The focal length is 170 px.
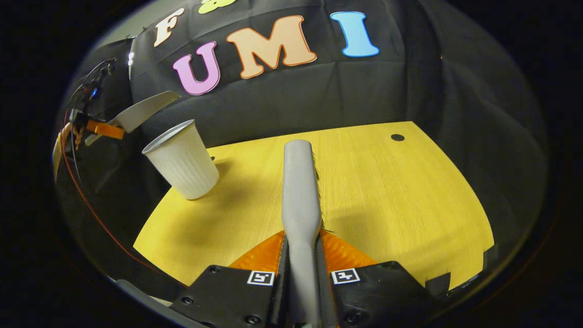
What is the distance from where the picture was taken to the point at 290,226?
116mm

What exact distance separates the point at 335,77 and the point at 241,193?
579mm

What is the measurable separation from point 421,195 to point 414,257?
0.19 m

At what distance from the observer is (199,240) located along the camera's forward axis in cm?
35.0

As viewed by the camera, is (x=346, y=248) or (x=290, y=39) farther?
(x=290, y=39)

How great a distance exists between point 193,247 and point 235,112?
0.61m

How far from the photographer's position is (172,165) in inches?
15.46

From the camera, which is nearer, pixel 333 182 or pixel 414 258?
pixel 414 258

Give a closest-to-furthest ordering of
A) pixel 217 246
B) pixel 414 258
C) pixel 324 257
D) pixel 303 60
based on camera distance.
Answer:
pixel 324 257 < pixel 414 258 < pixel 217 246 < pixel 303 60

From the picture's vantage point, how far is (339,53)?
1.530 feet

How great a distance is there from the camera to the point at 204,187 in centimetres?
48.7

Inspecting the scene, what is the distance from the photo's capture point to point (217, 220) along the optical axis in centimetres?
39.9

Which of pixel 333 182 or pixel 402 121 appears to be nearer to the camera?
pixel 333 182

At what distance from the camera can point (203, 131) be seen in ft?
2.42

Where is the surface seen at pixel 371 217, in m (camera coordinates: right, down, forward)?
(0.176, 0.138, 0.321)

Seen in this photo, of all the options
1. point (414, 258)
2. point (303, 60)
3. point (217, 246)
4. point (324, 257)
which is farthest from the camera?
point (303, 60)

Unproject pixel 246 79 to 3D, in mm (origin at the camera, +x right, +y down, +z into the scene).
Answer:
(-185, -380, 560)

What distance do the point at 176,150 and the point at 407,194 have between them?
63.5 centimetres

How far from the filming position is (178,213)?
0.45 metres

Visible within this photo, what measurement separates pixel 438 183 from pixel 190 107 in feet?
3.35

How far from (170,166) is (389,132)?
800mm

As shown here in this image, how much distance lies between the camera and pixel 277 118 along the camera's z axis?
68.1 centimetres

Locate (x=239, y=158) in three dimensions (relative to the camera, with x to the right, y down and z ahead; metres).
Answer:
(-0.215, -0.024, 0.653)
